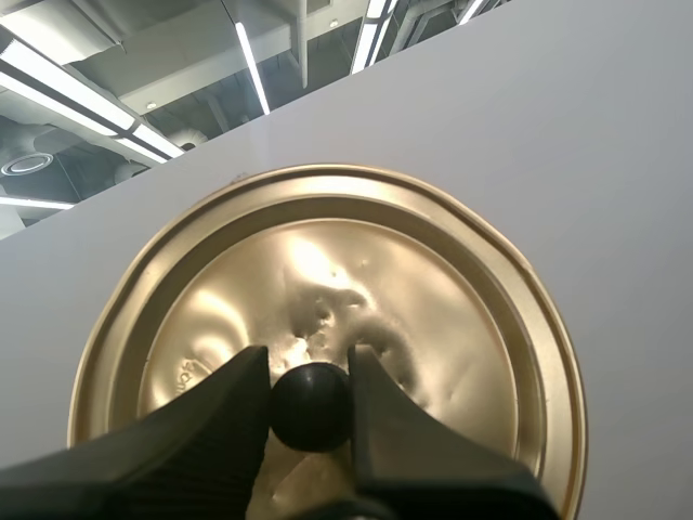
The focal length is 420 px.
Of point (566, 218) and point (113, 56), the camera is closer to point (566, 218).
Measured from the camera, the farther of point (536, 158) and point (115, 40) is point (115, 40).
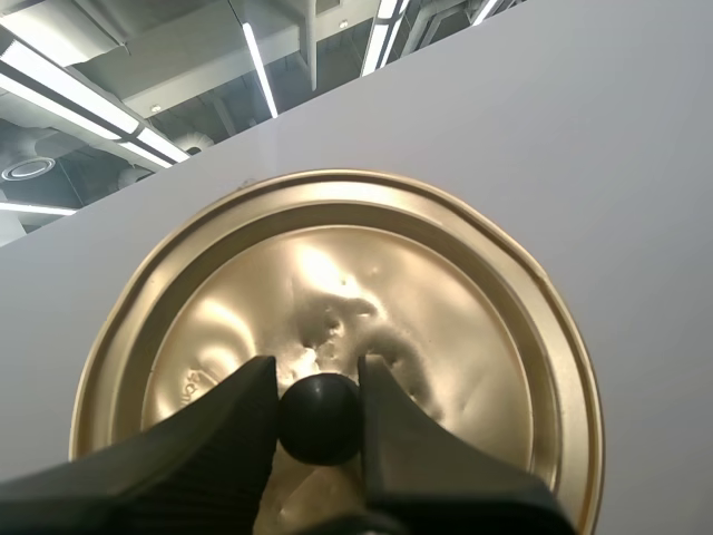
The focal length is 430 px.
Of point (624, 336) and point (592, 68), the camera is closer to point (624, 336).
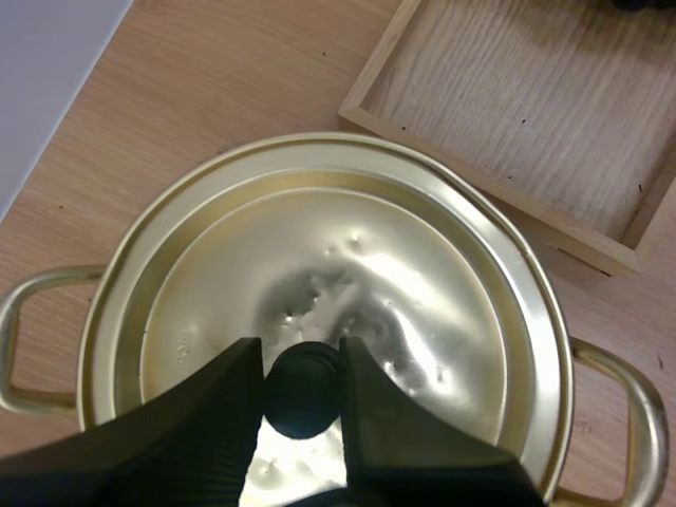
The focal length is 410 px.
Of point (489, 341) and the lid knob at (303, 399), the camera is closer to the lid knob at (303, 399).
